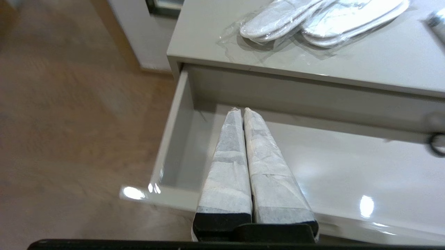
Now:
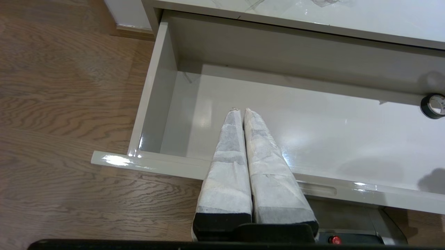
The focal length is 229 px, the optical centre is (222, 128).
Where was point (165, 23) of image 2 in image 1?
[185, 73]
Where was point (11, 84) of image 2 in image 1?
[45, 117]
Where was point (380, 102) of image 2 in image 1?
[386, 141]
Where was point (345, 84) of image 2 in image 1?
[350, 123]
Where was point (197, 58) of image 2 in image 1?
[212, 99]
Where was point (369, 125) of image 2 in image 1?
[376, 163]
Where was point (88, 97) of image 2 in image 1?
[110, 129]
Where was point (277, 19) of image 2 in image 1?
[283, 70]
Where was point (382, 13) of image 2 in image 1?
[377, 64]
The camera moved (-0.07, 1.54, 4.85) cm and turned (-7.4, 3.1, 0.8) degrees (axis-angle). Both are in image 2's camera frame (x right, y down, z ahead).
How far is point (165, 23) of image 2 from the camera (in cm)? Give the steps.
In image 1: (185, 73)
Lens distortion: small
Corrected for the turn = (185, 73) rotated by (7.4, -3.1, -0.8) degrees = (169, 40)
Parallax in y = 40 - 23 = 17 px
Pixels from centre = 40 - 128 = -88 px
Depth = (focal length * move down - pixels from centre * move ahead) / parallax = (229 * 1.54 - (-88) * 4.85) / 17 = (352.66 - (-426.8)) / 17 = 779.46 / 17 = 45.9 cm
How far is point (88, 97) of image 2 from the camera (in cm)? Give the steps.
In image 1: (110, 129)
Lens distortion: small
Corrected for the turn = (110, 129) rotated by (7.4, -3.1, -0.8) degrees = (93, 101)
Parallax in x = 93 - 88 = 5 px, too small to triangulate
Depth by eye: about 99.3 cm
